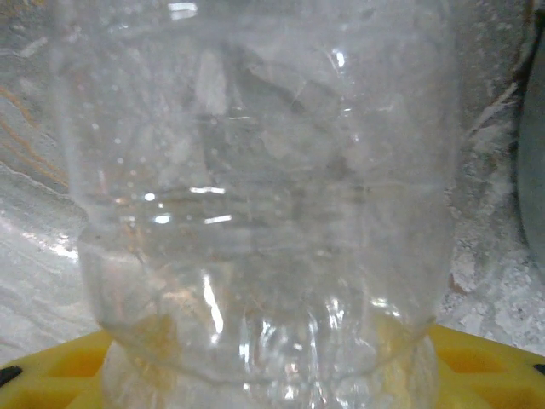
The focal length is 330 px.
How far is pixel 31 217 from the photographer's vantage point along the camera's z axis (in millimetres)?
105

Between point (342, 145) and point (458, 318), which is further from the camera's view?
point (458, 318)

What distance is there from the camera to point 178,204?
0.364 ft

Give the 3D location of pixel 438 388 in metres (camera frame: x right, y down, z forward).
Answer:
(0.030, 0.034, 0.061)

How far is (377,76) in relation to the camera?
0.105 m

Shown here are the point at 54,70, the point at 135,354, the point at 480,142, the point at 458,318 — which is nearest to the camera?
the point at 135,354

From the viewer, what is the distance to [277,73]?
4.01 inches

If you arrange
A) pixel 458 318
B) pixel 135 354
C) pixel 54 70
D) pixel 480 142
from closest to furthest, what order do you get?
pixel 135 354, pixel 54 70, pixel 480 142, pixel 458 318

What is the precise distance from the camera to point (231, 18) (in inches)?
3.79

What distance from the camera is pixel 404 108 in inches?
4.30

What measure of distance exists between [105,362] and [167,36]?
0.086 metres

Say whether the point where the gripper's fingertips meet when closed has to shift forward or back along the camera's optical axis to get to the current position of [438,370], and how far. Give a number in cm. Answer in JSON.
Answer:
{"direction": "back", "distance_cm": 3.1}

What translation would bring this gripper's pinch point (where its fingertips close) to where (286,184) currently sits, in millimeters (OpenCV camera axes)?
(3, -42, 19)

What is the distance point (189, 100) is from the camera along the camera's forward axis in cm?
10.1

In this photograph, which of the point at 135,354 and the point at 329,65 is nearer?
the point at 135,354

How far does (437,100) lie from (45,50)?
120 millimetres

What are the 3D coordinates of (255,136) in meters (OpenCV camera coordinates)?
(-0.006, -0.022, 0.106)

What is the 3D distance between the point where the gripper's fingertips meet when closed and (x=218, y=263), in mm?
34

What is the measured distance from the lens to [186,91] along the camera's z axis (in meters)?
0.100

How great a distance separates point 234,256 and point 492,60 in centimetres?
10.8

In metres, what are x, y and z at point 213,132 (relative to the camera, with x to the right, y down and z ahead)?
(-0.019, -0.023, 0.105)

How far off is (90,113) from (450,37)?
11.4 centimetres

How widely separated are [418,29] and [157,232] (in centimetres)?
10.7

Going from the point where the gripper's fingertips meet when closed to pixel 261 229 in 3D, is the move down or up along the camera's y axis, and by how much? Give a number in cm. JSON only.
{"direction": "up", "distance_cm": 2.7}

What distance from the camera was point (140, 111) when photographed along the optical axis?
0.329 ft

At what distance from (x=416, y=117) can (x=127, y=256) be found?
0.109 meters

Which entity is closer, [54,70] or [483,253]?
[54,70]
